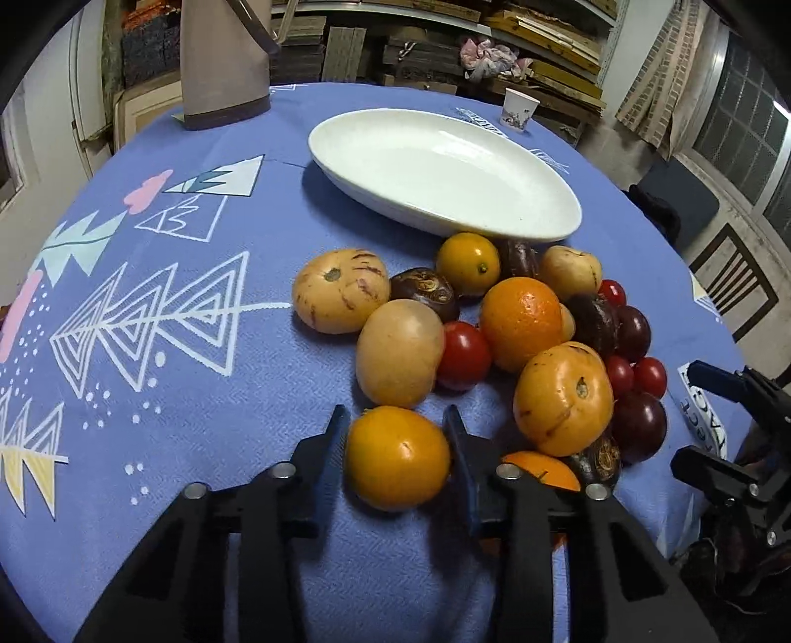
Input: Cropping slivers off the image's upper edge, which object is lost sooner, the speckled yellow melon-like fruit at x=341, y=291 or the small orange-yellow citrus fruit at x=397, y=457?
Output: The speckled yellow melon-like fruit
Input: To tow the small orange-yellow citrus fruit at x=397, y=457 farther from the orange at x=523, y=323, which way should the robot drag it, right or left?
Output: Left
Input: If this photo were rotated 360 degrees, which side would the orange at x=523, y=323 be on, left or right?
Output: Right
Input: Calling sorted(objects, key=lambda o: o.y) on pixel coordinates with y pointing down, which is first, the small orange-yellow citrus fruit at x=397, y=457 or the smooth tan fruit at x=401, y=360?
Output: The smooth tan fruit
